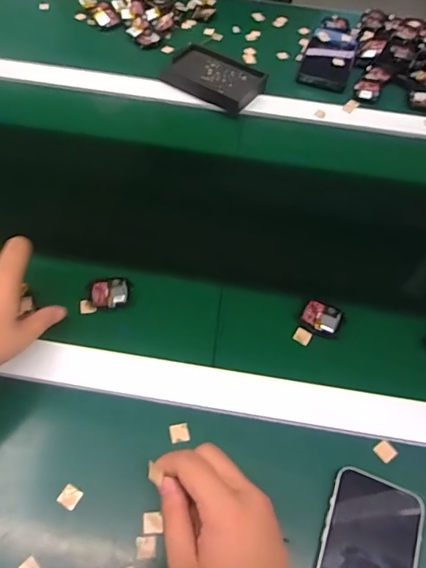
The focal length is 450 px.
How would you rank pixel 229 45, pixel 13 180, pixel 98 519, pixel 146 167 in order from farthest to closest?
pixel 146 167
pixel 13 180
pixel 229 45
pixel 98 519

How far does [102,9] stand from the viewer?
0.757 meters

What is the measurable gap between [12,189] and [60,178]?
11.1cm

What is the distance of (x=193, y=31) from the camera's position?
77.8 cm

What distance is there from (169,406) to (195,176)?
76.8cm

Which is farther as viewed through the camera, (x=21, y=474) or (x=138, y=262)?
(x=138, y=262)

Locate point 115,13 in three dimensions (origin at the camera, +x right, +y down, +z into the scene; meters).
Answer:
(-0.165, -0.449, 0.755)

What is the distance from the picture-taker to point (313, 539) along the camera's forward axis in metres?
0.371

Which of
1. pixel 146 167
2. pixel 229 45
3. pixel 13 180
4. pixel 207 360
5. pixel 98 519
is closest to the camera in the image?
pixel 98 519

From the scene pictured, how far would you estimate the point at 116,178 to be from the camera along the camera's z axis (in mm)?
1066

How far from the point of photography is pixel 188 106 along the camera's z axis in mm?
644

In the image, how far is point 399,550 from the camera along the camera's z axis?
0.368 metres

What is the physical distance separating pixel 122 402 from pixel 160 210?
76.8cm

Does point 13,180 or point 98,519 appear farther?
point 13,180

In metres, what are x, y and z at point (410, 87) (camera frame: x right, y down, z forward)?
(0.300, -0.300, 0.730)

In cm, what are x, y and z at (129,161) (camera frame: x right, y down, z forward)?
(-19.7, -28.4, 104.4)

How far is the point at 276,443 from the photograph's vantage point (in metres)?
0.414

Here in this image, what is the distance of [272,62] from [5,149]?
565 millimetres

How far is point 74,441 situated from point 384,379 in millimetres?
328

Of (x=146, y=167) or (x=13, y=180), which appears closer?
(x=13, y=180)

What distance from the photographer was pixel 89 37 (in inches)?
29.59

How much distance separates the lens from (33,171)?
98.2 cm

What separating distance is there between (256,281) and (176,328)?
2.206 ft
